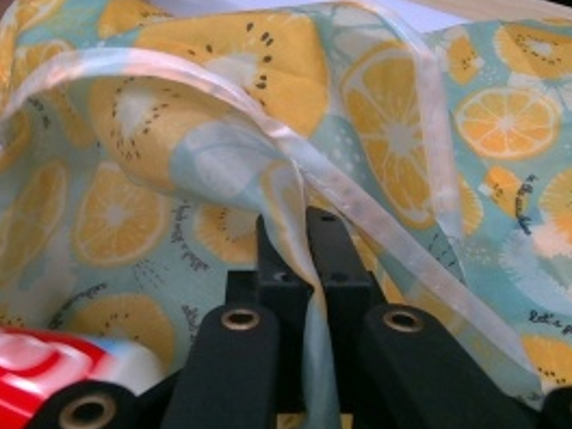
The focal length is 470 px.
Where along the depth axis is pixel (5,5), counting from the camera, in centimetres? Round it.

23 cm

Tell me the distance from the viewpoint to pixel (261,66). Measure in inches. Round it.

6 in

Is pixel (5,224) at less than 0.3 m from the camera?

yes

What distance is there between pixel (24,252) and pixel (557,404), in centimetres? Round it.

20 cm

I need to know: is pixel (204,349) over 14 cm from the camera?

no

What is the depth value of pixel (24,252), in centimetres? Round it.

20 cm

